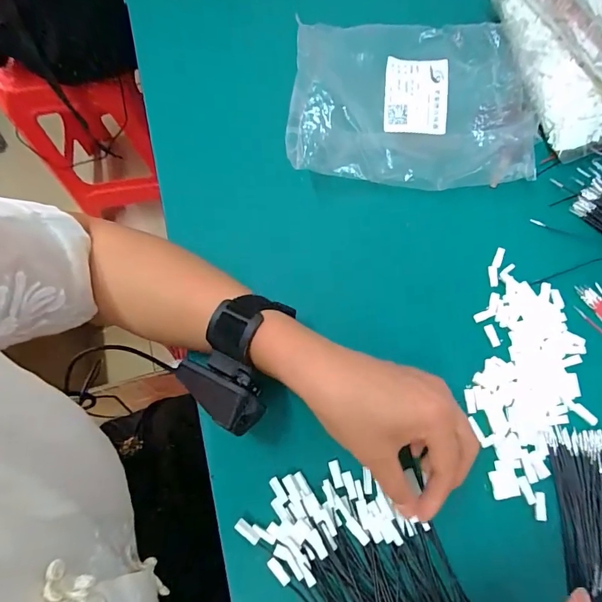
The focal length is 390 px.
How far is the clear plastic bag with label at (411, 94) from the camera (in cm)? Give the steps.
Edges: (286, 121), (538, 121)
True span ≈ 25.1 cm
Span in pixels = 538 - 286 = 252 px
Depth = focal length · true span / span in pixels = 390 · 25.1 / 252 = 38.8 cm
